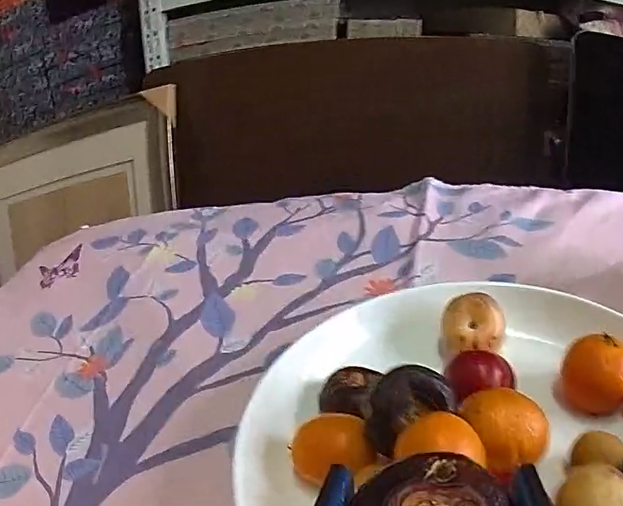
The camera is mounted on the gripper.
1. Give me the depth of pixel (249, 243).
[a] 45.2 centimetres
[b] 72.5 centimetres
[c] 28.2 centimetres
a
2. How far back from the lens is pixel (89, 470)?
[a] 14.4 centimetres
[b] 24.8 centimetres
[c] 73.2 centimetres
[d] 42.6 centimetres
b
3. I'd like the distance from the camera to pixel (99, 295).
[a] 42.2 centimetres
[b] 176.4 centimetres
[c] 67.9 centimetres
[d] 109.5 centimetres
a
4. depth from camera for pixel (387, 176)
[a] 40.5 centimetres
[b] 106.6 centimetres
[c] 65.7 centimetres
b
5. Pixel (204, 70) and pixel (170, 321): which one is nearer to the camera?
[a] pixel (170, 321)
[b] pixel (204, 70)
a
